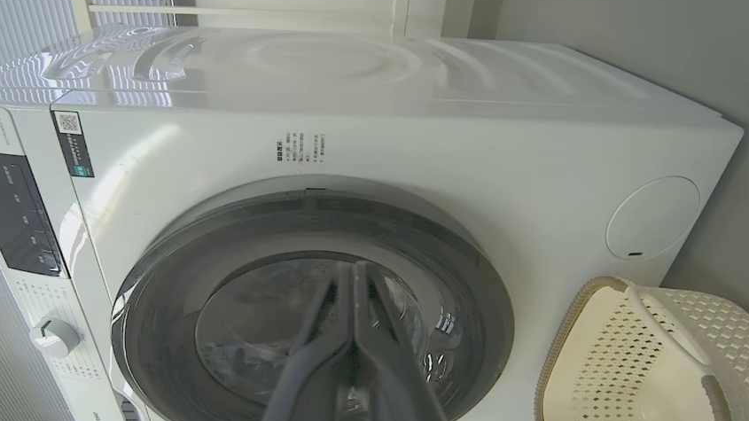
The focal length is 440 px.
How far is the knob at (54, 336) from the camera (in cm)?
50.1
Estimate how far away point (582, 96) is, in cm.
46.4
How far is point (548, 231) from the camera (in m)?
0.474
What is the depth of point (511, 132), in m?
0.404
